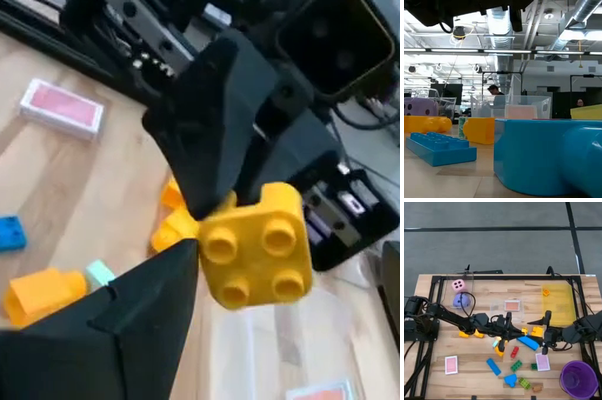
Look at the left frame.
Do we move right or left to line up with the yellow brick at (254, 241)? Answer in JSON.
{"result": "left"}
